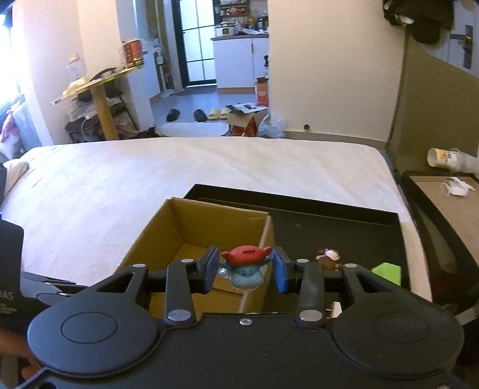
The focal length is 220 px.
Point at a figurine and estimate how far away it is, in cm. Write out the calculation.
Location: (243, 262)
Endpoints: (243, 290), (246, 245)
Apparent span = √((246 - 243)² + (290 - 245)²) = 45 px
Actual span ≈ 2.7 cm
Distance from the camera = focal length · actual span / apparent span = 220 · 2.7 / 45 = 13.2 cm
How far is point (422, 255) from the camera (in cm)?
28.9
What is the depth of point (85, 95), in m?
1.289
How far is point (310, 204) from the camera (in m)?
0.391
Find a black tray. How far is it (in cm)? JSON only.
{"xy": [366, 237], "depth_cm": 34.9}
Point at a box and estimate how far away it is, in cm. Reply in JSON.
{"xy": [185, 227], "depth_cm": 33.4}
